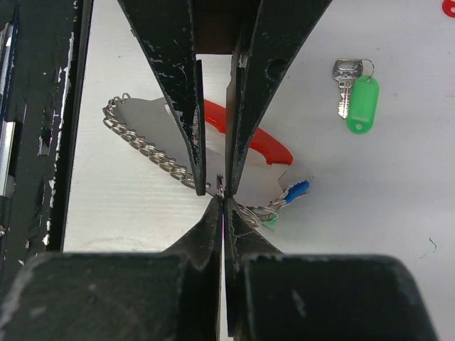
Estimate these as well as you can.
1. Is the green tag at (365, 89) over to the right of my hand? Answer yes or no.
yes
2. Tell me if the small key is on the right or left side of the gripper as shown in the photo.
right
